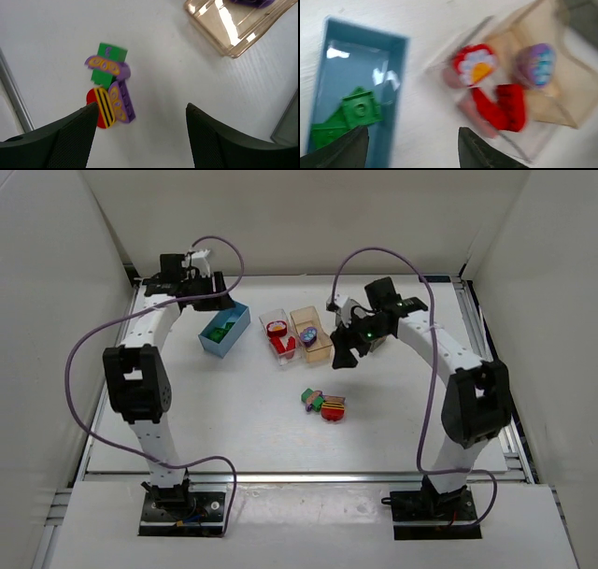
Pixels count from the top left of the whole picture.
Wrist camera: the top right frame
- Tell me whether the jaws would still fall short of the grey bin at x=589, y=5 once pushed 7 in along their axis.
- yep
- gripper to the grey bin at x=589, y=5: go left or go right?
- right
